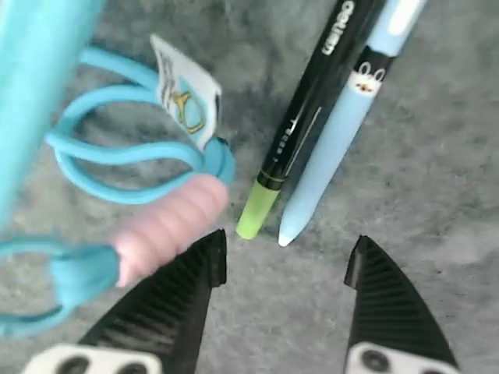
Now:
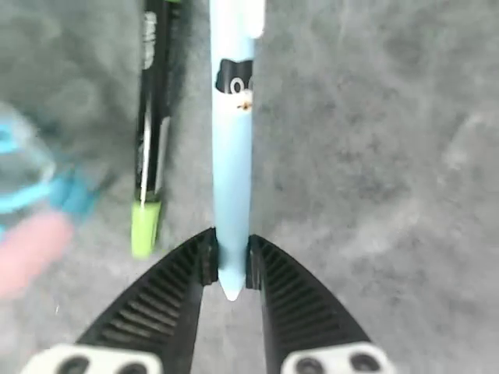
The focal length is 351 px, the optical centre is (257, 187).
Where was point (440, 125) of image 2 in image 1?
out of view
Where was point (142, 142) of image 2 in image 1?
[292, 123]
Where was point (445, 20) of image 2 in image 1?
out of view
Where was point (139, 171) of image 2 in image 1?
[274, 150]
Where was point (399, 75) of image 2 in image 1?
out of view
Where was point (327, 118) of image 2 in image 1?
[459, 133]
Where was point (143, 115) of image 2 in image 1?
[301, 97]
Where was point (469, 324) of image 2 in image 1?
out of view
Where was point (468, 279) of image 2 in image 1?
out of view
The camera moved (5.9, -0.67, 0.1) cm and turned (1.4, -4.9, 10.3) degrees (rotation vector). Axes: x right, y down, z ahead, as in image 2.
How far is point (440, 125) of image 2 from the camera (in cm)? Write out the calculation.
Same point in image 1: out of view, so can't triangulate
Depth: about 12.9 cm
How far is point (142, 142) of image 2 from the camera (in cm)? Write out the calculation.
Same point in image 1: (292, 123)
Lens distortion: small
Without the rotation = (292, 123) rotated by (-1.4, 4.9, -10.3) degrees = (311, 123)
Shift in x = 311 - 142 = 169 px
Pixels from centre = 311 - 257 = 54 px
Depth = (focal length * move right - pixels from centre * move ahead) / shift = (351 * 5.9 - 54 * 0.1) / 169 = (2070.9 - 5.4) / 169 = 2065.5 / 169 = 12.2 cm
